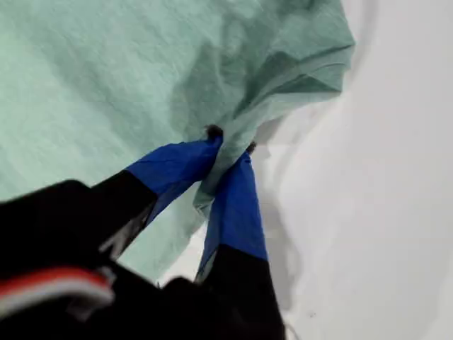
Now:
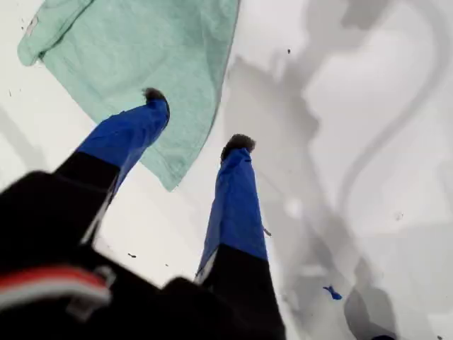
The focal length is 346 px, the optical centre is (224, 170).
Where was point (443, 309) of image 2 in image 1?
out of view
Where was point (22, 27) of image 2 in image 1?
out of view
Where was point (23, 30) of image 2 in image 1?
out of view
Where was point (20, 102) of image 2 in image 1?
out of view
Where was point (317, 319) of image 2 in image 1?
out of view
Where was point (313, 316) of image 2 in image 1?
out of view
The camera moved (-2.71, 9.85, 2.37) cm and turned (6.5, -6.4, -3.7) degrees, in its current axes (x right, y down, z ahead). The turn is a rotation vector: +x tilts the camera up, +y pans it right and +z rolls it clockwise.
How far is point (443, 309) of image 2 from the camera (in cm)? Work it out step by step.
Match in image 1: out of view, so can't triangulate
Depth by eye ~ 23.9 cm
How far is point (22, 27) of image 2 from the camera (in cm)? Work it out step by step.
Match in image 1: out of view, so can't triangulate
Depth by eye ~ 37.4 cm
